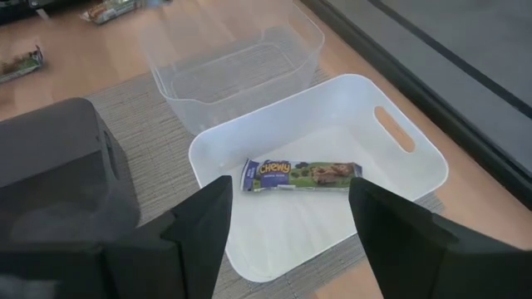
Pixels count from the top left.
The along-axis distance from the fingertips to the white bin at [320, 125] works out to twenty-three centimetres.
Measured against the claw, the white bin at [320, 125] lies right.
